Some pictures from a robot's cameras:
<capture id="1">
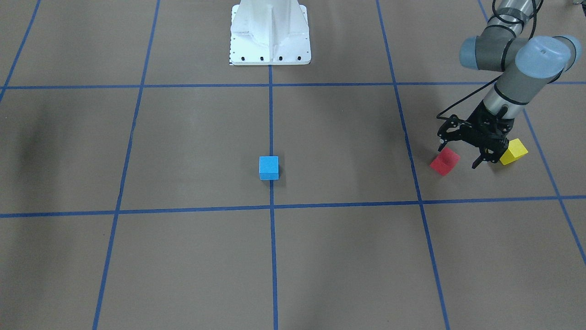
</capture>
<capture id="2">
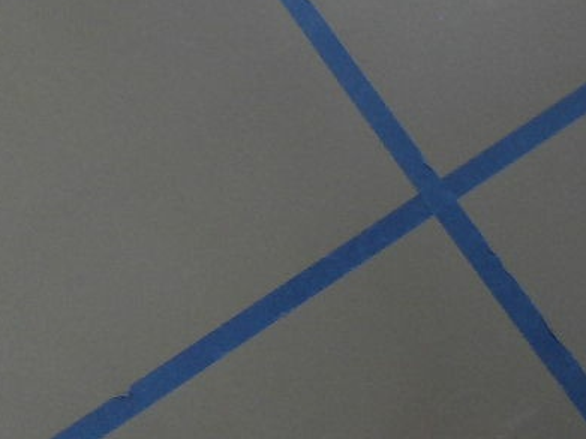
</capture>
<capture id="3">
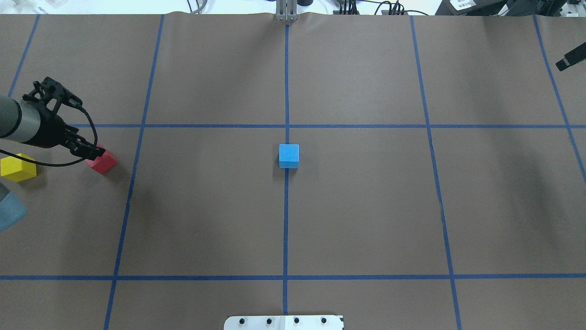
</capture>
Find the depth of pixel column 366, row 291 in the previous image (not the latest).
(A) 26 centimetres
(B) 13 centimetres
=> A
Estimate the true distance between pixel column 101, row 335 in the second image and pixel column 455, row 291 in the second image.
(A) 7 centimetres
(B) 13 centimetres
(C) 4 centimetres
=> B
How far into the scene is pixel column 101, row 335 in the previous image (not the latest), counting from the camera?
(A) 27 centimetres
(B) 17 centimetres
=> A
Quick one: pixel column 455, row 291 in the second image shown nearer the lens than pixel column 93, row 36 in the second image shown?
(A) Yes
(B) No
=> A
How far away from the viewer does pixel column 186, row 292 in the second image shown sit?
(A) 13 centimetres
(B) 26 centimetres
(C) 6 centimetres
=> B
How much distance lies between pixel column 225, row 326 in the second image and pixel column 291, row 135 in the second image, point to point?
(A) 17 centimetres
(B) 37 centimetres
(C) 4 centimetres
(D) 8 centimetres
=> D
